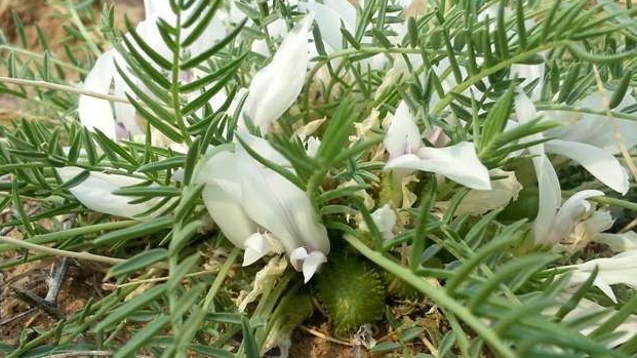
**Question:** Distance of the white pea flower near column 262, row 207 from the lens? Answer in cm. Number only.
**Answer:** 18.5

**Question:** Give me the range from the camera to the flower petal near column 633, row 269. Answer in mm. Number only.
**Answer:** 185

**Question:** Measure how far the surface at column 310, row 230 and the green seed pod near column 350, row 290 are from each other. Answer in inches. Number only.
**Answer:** 0.5

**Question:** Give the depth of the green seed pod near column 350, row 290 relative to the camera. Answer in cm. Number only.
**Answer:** 19.4

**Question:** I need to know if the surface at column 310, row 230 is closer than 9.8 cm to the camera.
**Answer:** no

